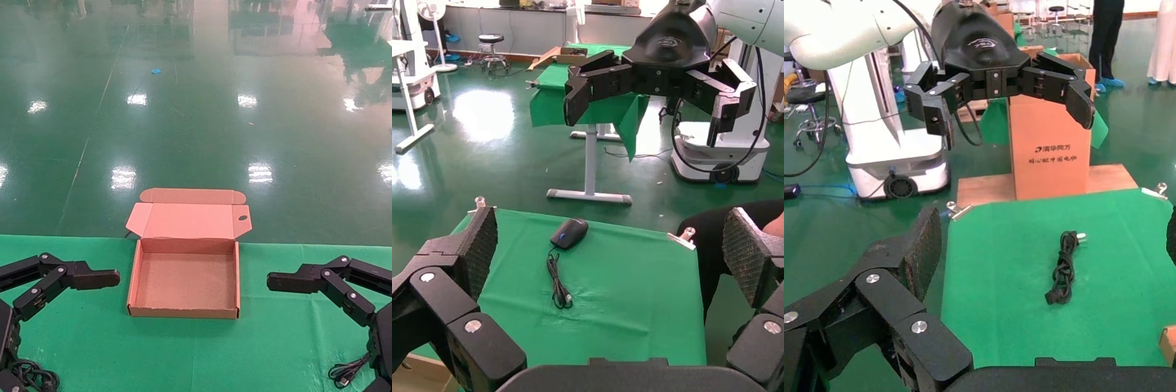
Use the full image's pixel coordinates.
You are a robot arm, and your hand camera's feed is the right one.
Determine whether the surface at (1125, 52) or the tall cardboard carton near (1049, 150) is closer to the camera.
The tall cardboard carton near (1049, 150).

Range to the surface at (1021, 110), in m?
1.603 m.

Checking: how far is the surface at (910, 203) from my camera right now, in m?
2.208 m.

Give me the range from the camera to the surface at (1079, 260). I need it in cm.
76.8 cm.

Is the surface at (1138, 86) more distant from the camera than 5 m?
No.

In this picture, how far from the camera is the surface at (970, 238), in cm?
88.1 cm.

